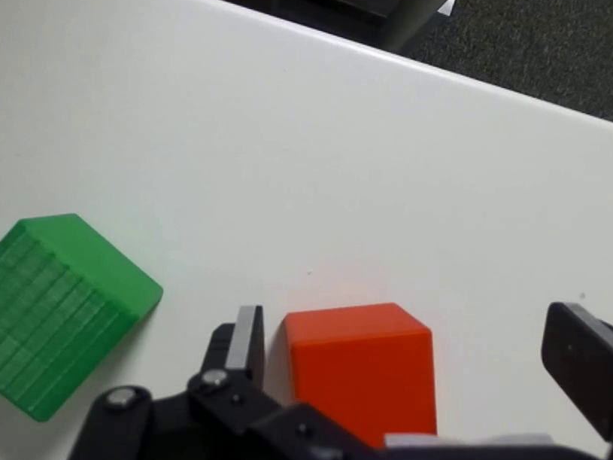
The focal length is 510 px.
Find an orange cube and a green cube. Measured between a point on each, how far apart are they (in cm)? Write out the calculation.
Orange cube: pixel (363, 373), depth ≈ 17.5 cm
Green cube: pixel (40, 313), depth ≈ 16.4 cm
Gap in the image plane ≈ 10.7 cm
Depth gap = 17.5 - 16.4 = 1.1 cm
Total distance = √(gap in the image plane² + depth gap²) = √(10.7² + 1.1²) = 10.8 cm
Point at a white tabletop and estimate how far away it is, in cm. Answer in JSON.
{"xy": [427, 199], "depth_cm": 22.2}
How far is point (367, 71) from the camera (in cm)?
21.5
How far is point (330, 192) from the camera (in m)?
0.218
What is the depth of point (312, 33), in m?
0.212
